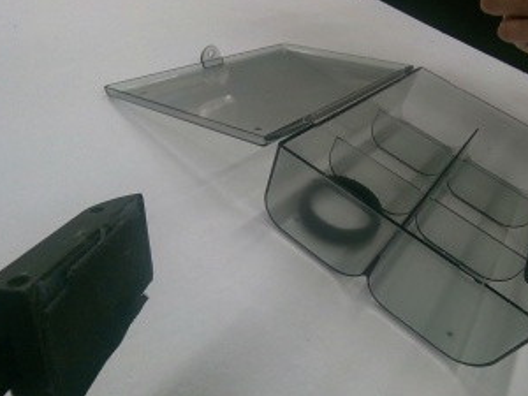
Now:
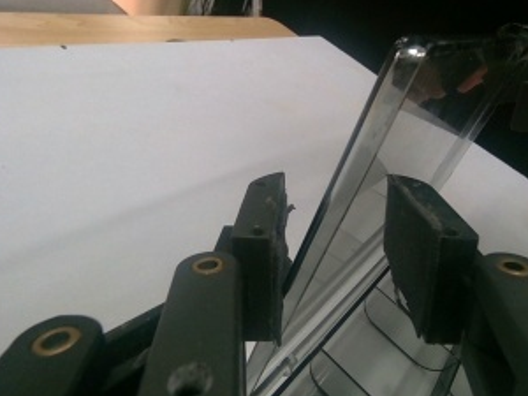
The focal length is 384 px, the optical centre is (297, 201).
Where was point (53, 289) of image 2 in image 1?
[114, 111]
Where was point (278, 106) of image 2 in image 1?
[281, 13]
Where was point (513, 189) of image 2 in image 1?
[508, 79]
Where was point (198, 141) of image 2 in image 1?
[213, 32]
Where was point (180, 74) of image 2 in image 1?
out of view
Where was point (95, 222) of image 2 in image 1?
[138, 75]
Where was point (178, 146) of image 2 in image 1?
[197, 35]
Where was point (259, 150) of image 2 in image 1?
[268, 40]
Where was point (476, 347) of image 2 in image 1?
on the gripper
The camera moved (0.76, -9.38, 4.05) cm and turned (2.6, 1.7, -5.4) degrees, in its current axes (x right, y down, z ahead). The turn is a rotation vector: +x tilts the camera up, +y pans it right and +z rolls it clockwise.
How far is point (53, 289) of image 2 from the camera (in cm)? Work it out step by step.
In image 1: (114, 111)
Lens distortion: small
With the camera's turn undone = (114, 111) rotated by (-2.6, -1.7, 5.4) degrees = (110, 111)
Disparity in y = 111 - 289 = -178 px
Pixels from centre = 111 - 201 = -90 px
Depth = (focal length * move down - pixels from centre * move ahead) / disparity = (384 * (-9.38) - (-90) * 4.05) / (-178) = (-3601.92 - (-364.5)) / (-178) = -3237.42 / (-178) = 18.2 cm
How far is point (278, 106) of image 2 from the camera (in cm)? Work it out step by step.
In image 1: (281, 13)
Lens distortion: small
With the camera's turn undone = (281, 13) rotated by (-2.6, -1.7, 5.4) degrees = (287, 33)
Disparity in y = 33 - 106 = -73 px
Pixels from centre = 33 - 201 = -168 px
Depth = (focal length * move down - pixels from centre * move ahead) / disparity = (384 * (-9.38) - (-168) * 4.05) / (-73) = (-3601.92 - (-680.4)) / (-73) = -2921.52 / (-73) = 40.0 cm
